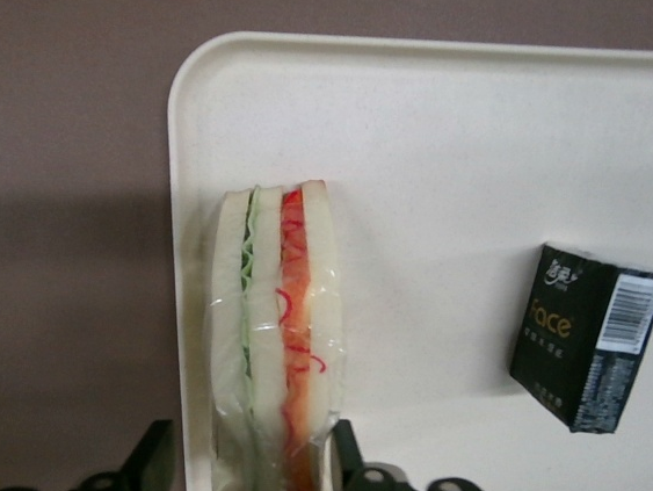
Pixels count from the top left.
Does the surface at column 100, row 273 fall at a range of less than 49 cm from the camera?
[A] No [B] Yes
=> [B]
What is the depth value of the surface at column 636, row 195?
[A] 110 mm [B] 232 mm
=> [B]
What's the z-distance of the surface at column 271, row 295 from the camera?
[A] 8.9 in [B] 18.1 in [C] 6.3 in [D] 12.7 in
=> [C]
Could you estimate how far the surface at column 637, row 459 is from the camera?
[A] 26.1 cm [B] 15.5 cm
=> [A]
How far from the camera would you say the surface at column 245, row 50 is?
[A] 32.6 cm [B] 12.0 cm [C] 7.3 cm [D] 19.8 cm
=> [D]
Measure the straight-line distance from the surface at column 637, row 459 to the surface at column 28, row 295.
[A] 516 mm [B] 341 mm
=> [B]
